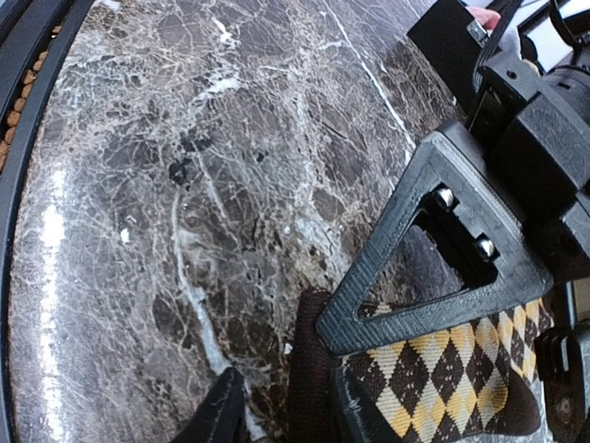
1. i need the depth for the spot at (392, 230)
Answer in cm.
Approximately 10 centimetres
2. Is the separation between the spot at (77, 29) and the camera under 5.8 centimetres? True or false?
False
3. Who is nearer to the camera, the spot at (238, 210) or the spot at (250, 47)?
The spot at (238, 210)
